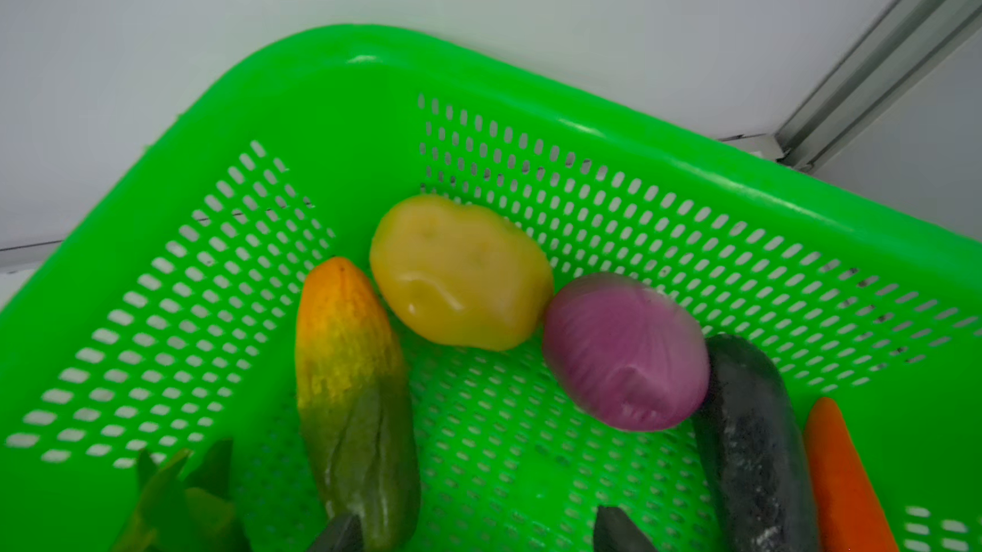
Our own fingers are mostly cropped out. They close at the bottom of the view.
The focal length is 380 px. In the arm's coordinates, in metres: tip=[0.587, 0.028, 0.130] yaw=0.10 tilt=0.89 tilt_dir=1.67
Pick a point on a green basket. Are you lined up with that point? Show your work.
Green basket: at (136, 350)
Going straight down, the gripper lands at: (470, 509)
Gap right in the image ≈ -0.129 m
Gap up in the image ≈ 0.054 m
Image right, in the arm's axes = (cos(yaw), sin(yaw)) = (cos(0.10), sin(0.10)) = (0.995, 0.100)
Image up, in the arm's axes = (-sin(yaw), cos(yaw)) = (-0.100, 0.995)
Move = gap right · image right + gap up · image up = -0.129 · (0.995, 0.100) + 0.054 · (-0.100, 0.995) = (-0.134, 0.041) m
Goal = tip + move = (0.587, 0.028) + (-0.134, 0.041) = (0.453, 0.069) m
Length of the move = √((-0.134)² + 0.041²) = 0.140 m
Lined up (within 0.02 m)? 0.140 ≥ 0.02, so no
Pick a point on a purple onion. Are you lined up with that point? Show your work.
Purple onion: at (623, 343)
Going straight down, the gripper lands at: (470, 509)
Gap right in the image ≈ 0.063 m
Gap up in the image ≈ 0.060 m
Image right, in the arm's axes = (cos(yaw), sin(yaw)) = (cos(0.10), sin(0.10)) = (0.995, 0.100)
Image up, in the arm's axes = (-sin(yaw), cos(yaw)) = (-0.100, 0.995)
Move = gap right · image right + gap up · image up = 0.063 · (0.995, 0.100) + 0.060 · (-0.100, 0.995) = (0.057, 0.066) m
Goal = tip + move = (0.587, 0.028) + (0.057, 0.066) = (0.644, 0.094) m
Length of the move = √(0.057² + 0.066²) = 0.087 m
Lined up (within 0.02 m)? 0.087 ≥ 0.02, so no
